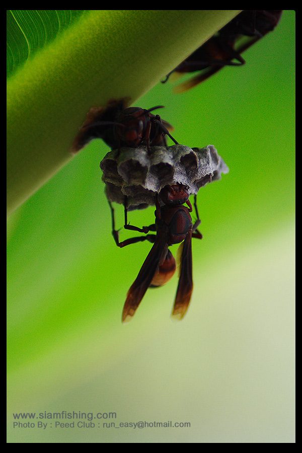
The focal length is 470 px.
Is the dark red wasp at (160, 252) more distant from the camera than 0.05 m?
Yep.
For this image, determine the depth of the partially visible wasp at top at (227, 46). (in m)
0.086
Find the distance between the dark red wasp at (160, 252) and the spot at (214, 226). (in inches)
0.9
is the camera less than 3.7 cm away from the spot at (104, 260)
Nope.
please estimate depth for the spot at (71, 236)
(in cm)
9.4
